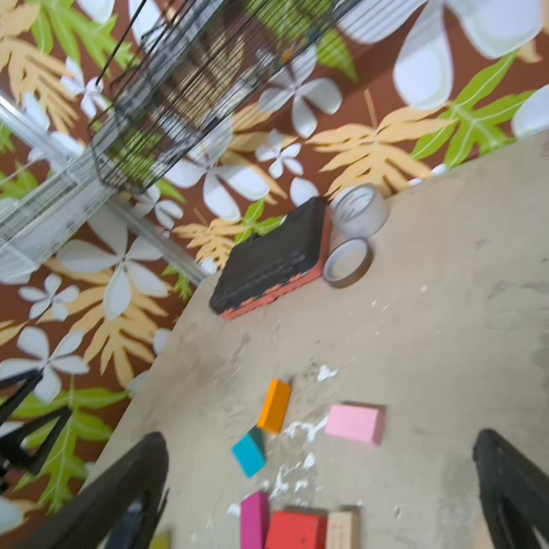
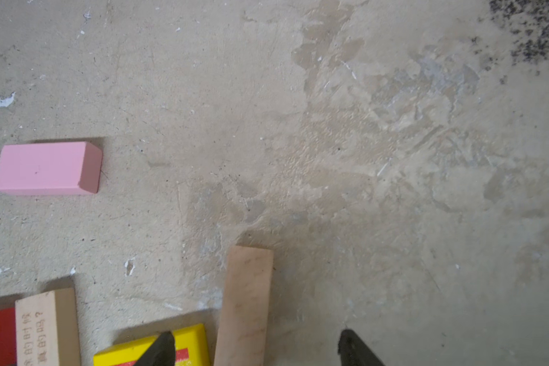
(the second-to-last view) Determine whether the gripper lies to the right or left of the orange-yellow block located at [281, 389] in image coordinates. right
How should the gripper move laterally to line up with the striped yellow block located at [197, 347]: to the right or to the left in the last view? left
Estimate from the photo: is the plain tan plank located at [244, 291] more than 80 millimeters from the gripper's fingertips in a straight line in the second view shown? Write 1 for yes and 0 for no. 0
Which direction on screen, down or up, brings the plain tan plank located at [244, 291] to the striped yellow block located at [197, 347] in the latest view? down
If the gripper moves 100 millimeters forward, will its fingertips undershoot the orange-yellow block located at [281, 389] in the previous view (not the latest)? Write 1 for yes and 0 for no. 1
